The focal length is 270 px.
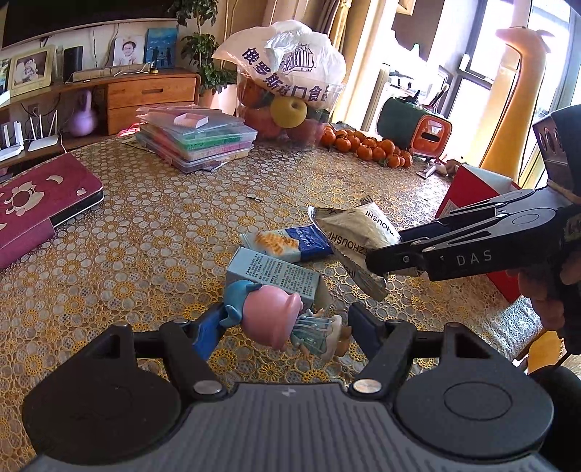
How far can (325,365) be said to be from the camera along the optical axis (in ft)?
0.619

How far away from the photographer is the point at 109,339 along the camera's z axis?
3.02 inches

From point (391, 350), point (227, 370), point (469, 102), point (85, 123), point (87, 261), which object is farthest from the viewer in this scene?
point (469, 102)

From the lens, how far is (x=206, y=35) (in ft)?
3.994

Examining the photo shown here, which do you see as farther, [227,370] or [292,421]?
[227,370]

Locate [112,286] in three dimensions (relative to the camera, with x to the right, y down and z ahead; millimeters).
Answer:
(-150, 38, 196)

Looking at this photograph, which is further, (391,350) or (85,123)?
(85,123)

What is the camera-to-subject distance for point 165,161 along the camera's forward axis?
378 millimetres

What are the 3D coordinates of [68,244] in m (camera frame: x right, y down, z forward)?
(-0.225, 0.003, 0.213)

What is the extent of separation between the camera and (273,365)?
0.181 metres

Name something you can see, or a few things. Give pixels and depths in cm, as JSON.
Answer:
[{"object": "light blue carton", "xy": [272, 274], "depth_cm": 20.8}, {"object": "blue-and-white sachet", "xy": [291, 241], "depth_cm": 26.8}, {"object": "figurine", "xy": [272, 320], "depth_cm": 13.2}, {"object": "packet", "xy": [358, 229], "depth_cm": 21.2}]

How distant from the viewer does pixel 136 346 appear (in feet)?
0.275

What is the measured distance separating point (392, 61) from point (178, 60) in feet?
4.731

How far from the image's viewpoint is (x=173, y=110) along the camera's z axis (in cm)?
38.6

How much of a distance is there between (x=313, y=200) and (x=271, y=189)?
2.39 inches

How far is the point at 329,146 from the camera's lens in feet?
1.883

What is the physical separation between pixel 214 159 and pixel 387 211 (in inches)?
10.79

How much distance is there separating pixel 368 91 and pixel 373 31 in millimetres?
435
